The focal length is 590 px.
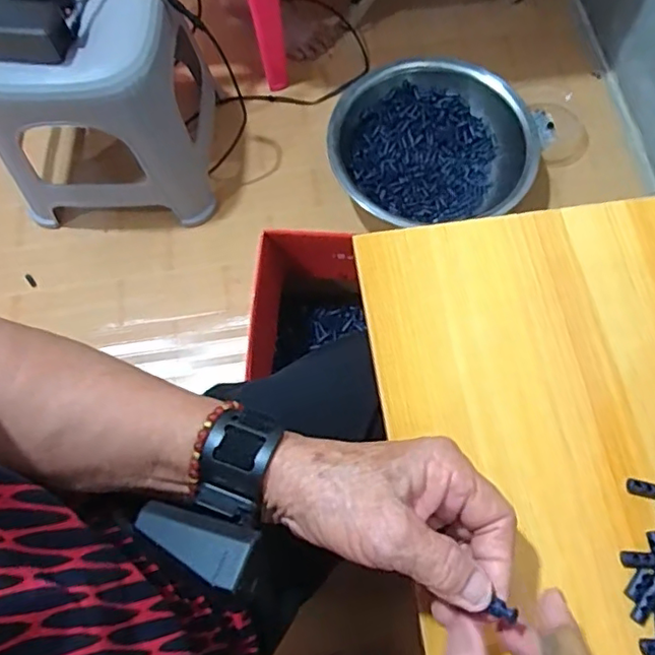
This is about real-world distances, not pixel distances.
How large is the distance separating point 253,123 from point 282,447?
908mm

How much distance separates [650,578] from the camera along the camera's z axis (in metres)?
0.343

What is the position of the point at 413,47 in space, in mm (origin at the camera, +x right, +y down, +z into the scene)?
(178, -569, 1184)

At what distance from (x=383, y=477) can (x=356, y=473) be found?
13 mm

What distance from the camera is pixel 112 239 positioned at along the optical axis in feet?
3.363

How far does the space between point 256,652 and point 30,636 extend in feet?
0.712

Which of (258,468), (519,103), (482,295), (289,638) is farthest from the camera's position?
(519,103)

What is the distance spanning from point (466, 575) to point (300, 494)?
90 mm

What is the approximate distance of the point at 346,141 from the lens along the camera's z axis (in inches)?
39.42

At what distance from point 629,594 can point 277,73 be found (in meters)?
1.047

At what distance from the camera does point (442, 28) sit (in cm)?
116.8

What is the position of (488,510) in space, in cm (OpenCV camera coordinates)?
(8.3, 9.2, 30.0)

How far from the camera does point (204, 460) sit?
1.025 ft

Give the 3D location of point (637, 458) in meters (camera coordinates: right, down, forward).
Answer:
(0.196, 0.082, 0.369)

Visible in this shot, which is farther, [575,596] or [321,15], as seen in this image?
[321,15]

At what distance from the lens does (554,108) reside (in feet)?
3.618

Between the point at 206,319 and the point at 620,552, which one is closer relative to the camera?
the point at 620,552

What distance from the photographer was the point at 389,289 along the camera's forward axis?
16.39 inches

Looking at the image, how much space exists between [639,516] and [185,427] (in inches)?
10.80

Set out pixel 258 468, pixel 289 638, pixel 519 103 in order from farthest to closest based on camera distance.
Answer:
1. pixel 519 103
2. pixel 289 638
3. pixel 258 468

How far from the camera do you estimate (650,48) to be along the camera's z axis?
100.1 centimetres

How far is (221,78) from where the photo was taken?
114.5cm

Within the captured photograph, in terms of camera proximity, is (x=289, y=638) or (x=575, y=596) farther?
(x=289, y=638)
